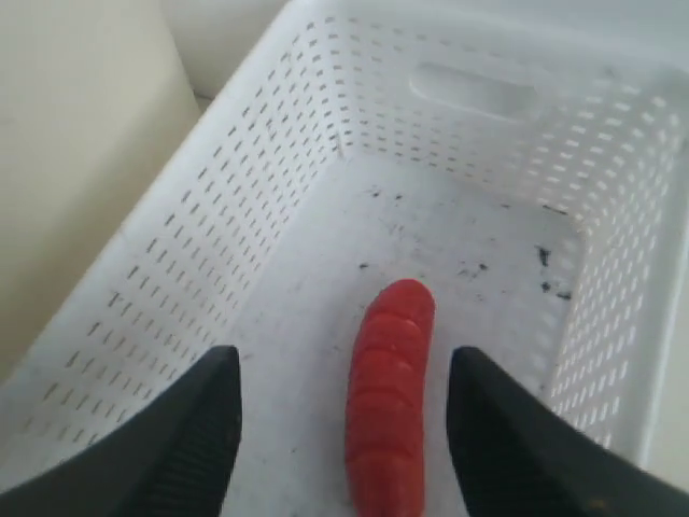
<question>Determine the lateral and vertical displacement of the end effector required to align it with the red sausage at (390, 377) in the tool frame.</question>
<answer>right 0.016 metres, down 0.038 metres</answer>
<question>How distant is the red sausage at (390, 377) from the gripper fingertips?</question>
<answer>0.070 metres</answer>
